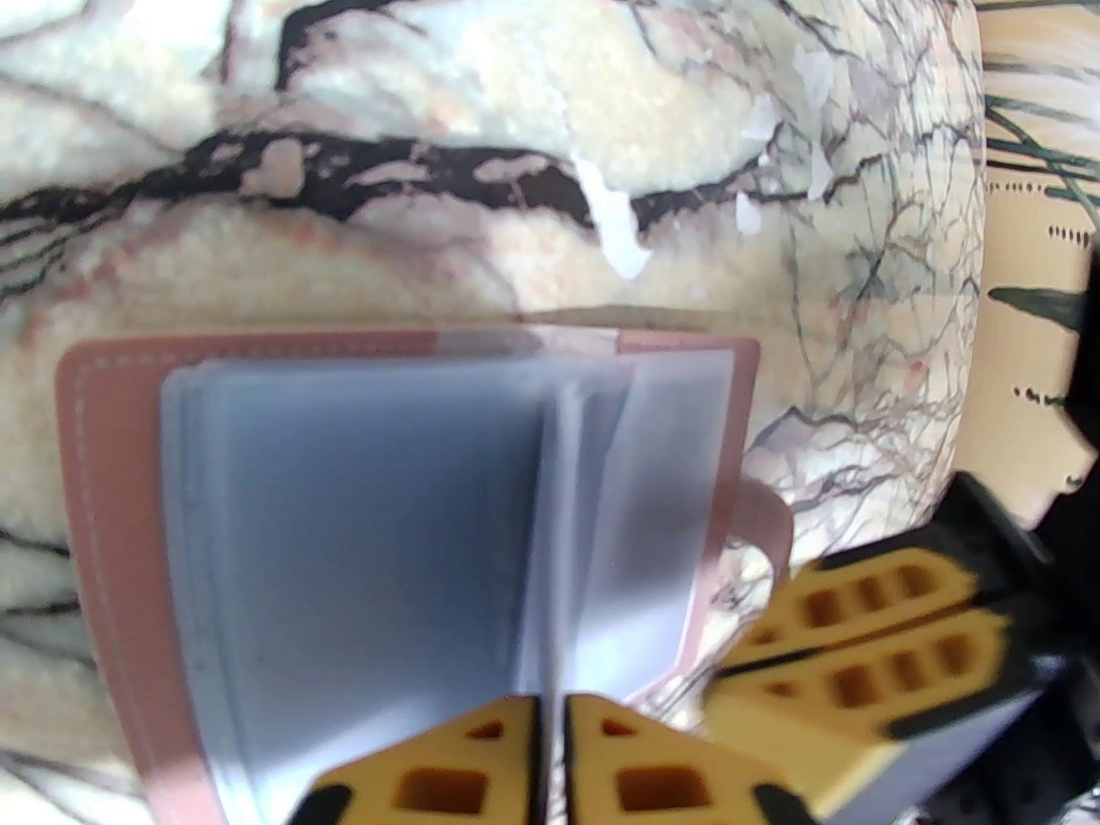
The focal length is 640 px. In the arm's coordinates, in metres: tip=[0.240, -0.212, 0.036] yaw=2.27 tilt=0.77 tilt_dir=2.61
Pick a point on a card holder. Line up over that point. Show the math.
Card holder: pixel (106, 465)
Going straight down, the gripper lands at: (441, 638)
Error right in the image ≈ -0.050 m
Error up in the image ≈ 0.042 m
Image right, in the arm's axes = (cos(yaw), sin(yaw)) = (cos(2.27), sin(2.27)) = (-0.644, 0.765)
Image up, in the arm's axes = (-sin(yaw), cos(yaw)) = (-0.765, -0.644)
Move = error right · image right + error up · image up = -0.050 · (-0.644, 0.765) + 0.042 · (-0.765, -0.644) = (0.000, -0.065) m
Target = tip + move = (0.240, -0.212) + (0.000, -0.065) = (0.240, -0.277) m
Distance to move = √(0.000² + (-0.065)²) = 0.065 m
Lined up already (within 0.02 m)? 0.065 ≥ 0.02, so no
